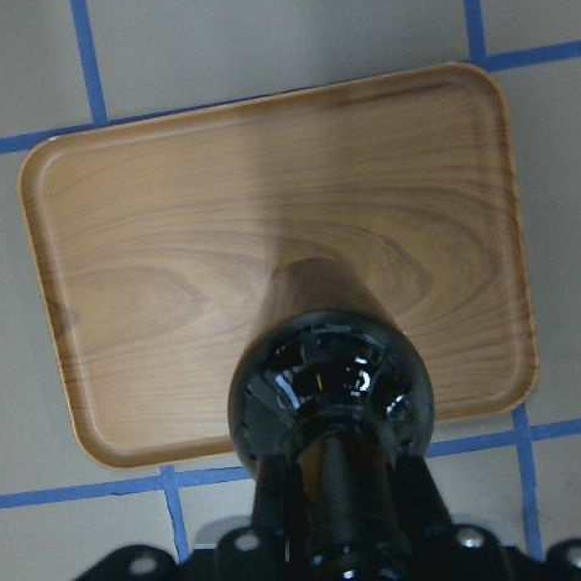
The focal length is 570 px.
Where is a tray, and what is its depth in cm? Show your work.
Position in the image: (165, 219)
Edge pixels: (48, 314), (520, 230)
Size in pixels = sqrt((520 - 48)^2 + (314 - 230)^2) = 479 px
Actual size: about 31.3 cm
Depth = focal length * actual size / size in pixels = 570 * 31.3 / 479 = 37.2 cm
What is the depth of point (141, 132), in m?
0.365
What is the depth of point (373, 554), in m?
0.114
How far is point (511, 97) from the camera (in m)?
0.357
